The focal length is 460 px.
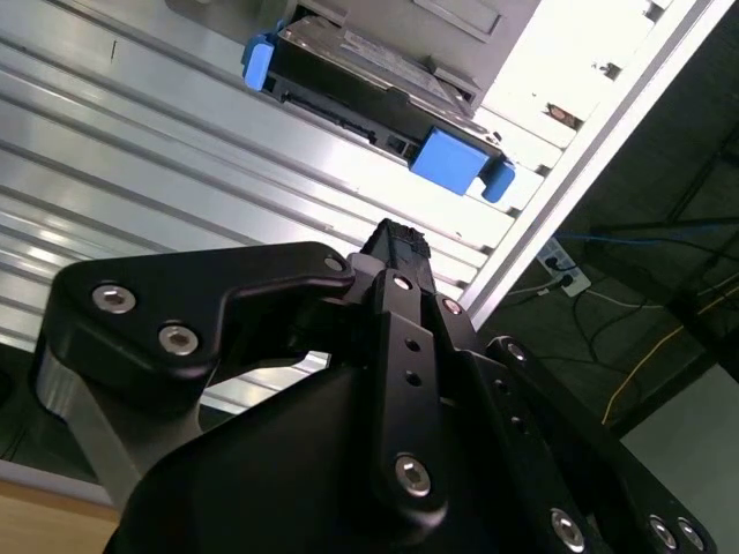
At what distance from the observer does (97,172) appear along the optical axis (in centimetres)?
35.3

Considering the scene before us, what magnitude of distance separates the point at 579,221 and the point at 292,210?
3.576 ft

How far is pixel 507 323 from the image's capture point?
1.462 meters

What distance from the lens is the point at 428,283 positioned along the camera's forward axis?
0.141 meters

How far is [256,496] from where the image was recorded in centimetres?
6.0

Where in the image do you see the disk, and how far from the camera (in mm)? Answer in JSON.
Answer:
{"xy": [371, 69], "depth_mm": 187}

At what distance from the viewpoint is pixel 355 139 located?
0.341 metres

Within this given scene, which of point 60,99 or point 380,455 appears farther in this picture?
point 60,99

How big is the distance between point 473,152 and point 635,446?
1874 millimetres

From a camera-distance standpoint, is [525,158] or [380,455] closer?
[380,455]

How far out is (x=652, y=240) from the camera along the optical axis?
1275 millimetres

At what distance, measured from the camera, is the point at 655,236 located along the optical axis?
4.042ft

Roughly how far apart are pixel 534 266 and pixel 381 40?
3.820 ft

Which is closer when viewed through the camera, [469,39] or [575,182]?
[469,39]

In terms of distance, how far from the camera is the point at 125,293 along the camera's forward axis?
76 mm

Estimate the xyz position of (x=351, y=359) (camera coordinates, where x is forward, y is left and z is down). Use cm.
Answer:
(10.7, 0.4, 2.0)

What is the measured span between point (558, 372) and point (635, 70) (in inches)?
56.01

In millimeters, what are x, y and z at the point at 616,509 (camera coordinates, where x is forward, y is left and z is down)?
(88, -48, 46)
